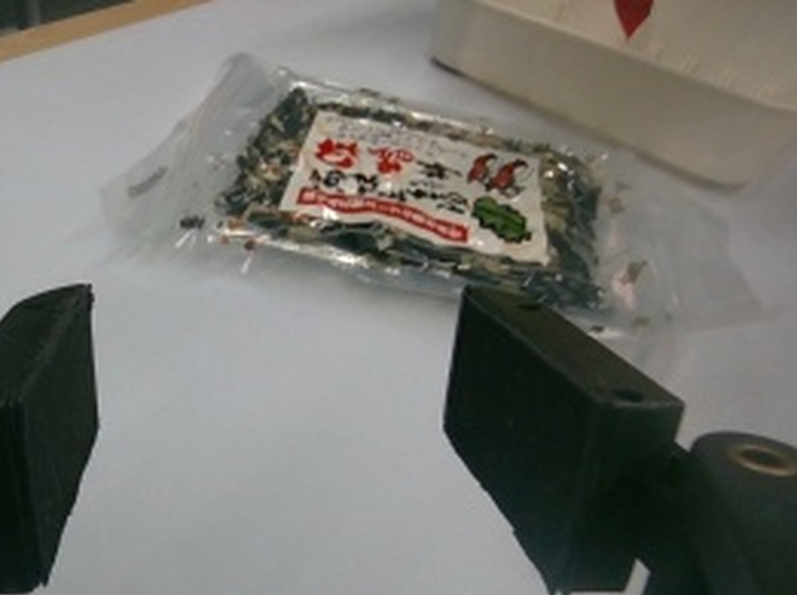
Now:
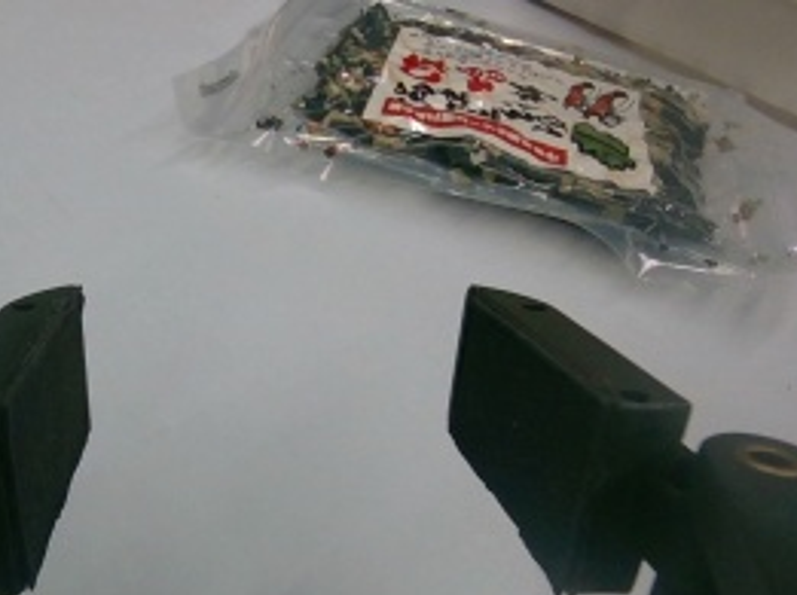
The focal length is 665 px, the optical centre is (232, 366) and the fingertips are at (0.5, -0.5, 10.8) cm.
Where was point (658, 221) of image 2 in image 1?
[548, 292]
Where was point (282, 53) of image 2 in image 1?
[204, 148]
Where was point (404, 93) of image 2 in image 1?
[319, 180]
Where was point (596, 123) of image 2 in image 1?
[497, 195]
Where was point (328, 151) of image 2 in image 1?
[247, 244]
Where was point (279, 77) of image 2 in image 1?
[202, 174]
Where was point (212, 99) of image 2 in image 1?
[140, 199]
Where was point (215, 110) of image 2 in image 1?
[143, 211]
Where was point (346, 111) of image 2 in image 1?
[265, 202]
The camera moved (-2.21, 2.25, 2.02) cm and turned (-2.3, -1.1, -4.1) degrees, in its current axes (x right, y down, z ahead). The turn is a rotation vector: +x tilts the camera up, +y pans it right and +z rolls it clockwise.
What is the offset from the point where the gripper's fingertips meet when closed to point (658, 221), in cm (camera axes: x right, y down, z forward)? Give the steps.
In image 1: (548, 292)
Lens distortion: small
With the camera's turn undone = (548, 292) rotated by (2.3, 1.1, 4.1) degrees = (571, 288)
Shift in x = 571 - 658 = -87 px
Pixels from centre = 571 - 232 = 339 px
Depth = (focal length * move right - pixels from centre * move ahead) / shift = (665 * (-2.21) - 339 * 2.02) / (-87) = (-1469.65 - 684.78) / (-87) = -2154.43 / (-87) = 24.8 cm
Right of the camera: about 16.1 cm
Down from the camera: about -5.5 cm
Offset = (right, down, depth) - fingertips = (16.1, -5.5, 24.8) - (0.5, -0.5, 10.8) = (15.6, -5.0, 14.0) cm
Between the fingers? no
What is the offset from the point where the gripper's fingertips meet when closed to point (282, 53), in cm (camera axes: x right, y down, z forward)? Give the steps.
In image 1: (204, 148)
Lens distortion: small
With the camera's turn undone = (204, 148) rotated by (2.3, 1.1, 4.1) degrees = (233, 117)
Shift in y = 117 - 53 = 64 px
Pixels from centre = 117 - 366 = -249 px
Depth = (focal length * move down - pixels from centre * move ahead) / shift = (665 * 2.25 - (-249) * 2.02) / 64 = (1496.25 - (-502.98)) / 64 = 1999.23 / 64 = 31.2 cm
Right of the camera = (x - centre x) * depth / focal length = (282 - 232) * 31.2 / 665 = 2.3 cm
Down from the camera = (y - centre y) * depth / focal length = (53 - 366) * 31.2 / 665 = -14.7 cm
Offset = (right, down, depth) - fingertips = (2.3, -14.7, 31.2) - (0.5, -0.5, 10.8) = (1.8, -14.2, 20.4) cm
Between the fingers? no
